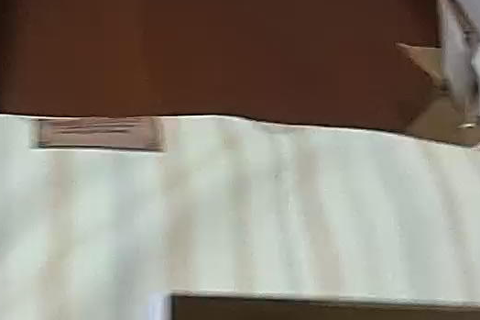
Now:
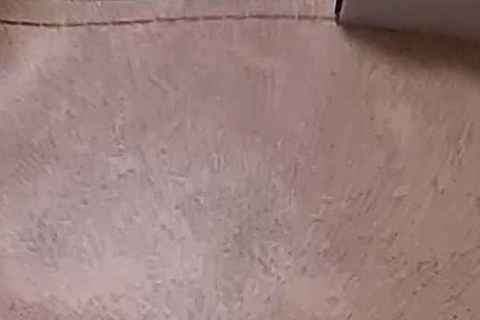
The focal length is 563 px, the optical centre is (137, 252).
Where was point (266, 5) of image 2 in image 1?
out of view
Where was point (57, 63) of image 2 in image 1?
out of view
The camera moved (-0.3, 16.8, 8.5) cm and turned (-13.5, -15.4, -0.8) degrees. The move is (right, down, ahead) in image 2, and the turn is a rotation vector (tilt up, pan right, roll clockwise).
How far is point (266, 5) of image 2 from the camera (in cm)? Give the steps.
Same point in image 1: out of view, so can't triangulate
Depth ~ 15.9 cm
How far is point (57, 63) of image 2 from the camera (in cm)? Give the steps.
Same point in image 1: out of view, so can't triangulate
Depth ~ 16.5 cm
